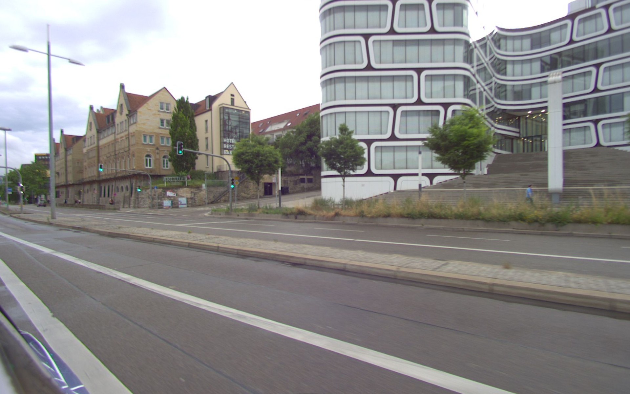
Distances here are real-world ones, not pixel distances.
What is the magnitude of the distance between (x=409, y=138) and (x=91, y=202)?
70.1 metres

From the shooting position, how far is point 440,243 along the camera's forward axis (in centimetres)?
1075

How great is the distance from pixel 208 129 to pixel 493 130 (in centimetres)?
4929

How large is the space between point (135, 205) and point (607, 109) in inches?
2844

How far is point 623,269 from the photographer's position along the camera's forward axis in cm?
658

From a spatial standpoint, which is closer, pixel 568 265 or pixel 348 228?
pixel 568 265

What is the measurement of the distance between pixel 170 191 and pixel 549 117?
45.0 meters

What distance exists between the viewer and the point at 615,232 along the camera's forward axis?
12.7m

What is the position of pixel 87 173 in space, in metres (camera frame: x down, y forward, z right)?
(-4.92, 75.76, -51.49)

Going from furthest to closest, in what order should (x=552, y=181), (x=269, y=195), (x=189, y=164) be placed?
(x=269, y=195), (x=189, y=164), (x=552, y=181)

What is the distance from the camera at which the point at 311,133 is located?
211 feet

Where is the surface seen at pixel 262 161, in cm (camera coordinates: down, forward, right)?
(-275, 2713, -393)

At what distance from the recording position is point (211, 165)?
5735 centimetres

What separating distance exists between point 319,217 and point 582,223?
1377cm

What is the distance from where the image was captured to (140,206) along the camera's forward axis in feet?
174

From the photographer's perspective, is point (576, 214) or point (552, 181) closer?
point (576, 214)

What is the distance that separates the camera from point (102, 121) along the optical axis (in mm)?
73598

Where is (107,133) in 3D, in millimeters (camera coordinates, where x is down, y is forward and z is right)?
(-12221, 66432, -41045)

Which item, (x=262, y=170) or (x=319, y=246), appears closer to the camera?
(x=319, y=246)

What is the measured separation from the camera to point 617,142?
134 ft

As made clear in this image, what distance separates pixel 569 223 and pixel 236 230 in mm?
14845

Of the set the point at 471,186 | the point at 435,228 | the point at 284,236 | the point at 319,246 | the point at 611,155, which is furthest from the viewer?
the point at 611,155

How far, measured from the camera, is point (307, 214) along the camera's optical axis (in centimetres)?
2281
